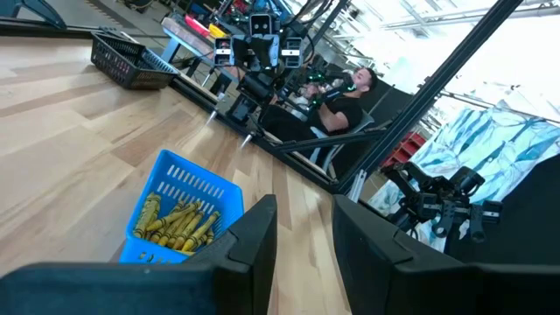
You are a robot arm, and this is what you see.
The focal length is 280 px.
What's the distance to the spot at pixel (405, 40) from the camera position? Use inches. I'd estimate 160.6 in.
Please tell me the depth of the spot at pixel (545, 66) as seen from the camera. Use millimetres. Close to 2802 mm.
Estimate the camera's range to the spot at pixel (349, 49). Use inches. Maybe 164.8 in.
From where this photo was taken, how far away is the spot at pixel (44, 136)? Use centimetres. Roughly 31.7 cm.
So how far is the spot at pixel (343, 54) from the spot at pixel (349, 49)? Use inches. It comes to 4.5 in.
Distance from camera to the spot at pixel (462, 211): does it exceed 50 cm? Yes.
